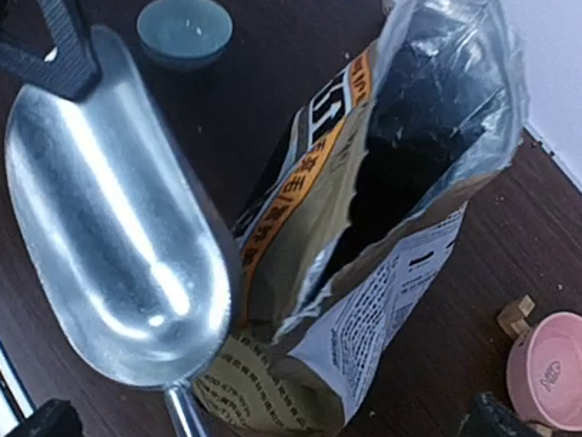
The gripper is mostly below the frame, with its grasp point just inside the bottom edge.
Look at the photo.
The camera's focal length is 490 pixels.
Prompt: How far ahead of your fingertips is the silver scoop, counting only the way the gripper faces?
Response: about 58 mm

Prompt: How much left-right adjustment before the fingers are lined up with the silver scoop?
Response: left by 41 mm

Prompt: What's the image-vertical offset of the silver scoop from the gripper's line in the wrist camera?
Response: up by 7 mm

